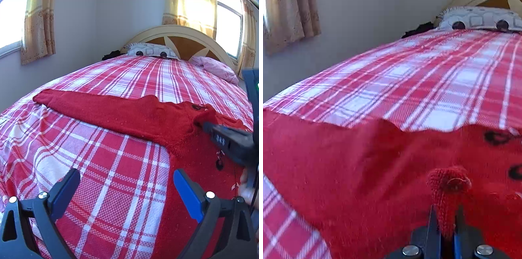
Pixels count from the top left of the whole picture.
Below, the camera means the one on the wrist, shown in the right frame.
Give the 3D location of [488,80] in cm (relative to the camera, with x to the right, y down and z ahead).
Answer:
(18.0, -10.2, 35.6)

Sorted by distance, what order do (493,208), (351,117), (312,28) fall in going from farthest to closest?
1. (312,28)
2. (351,117)
3. (493,208)

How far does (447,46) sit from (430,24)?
1.126 metres

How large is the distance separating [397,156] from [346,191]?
64 millimetres

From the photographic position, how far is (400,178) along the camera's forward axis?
183 mm

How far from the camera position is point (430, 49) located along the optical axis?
65.7 cm

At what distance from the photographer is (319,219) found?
161 mm

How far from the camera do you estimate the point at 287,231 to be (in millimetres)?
161

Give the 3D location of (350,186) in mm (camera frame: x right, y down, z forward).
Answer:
(-42, 53, 187)

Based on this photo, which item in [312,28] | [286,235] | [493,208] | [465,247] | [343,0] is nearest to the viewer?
[465,247]

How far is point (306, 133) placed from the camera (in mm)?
296

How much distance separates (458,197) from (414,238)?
0.116ft

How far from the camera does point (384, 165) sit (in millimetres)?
200

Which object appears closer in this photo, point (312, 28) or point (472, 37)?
point (472, 37)

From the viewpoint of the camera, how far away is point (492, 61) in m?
0.471

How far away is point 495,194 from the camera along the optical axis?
0.136 m

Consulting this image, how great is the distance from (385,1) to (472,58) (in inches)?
63.07

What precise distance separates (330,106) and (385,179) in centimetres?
24.0

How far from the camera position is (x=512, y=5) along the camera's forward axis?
3.795ft

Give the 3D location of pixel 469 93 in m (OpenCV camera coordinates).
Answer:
(0.125, -0.063, 0.318)

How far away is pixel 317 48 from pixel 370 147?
4.523 ft

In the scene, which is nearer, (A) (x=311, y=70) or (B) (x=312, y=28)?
(B) (x=312, y=28)

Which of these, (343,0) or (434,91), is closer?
(434,91)
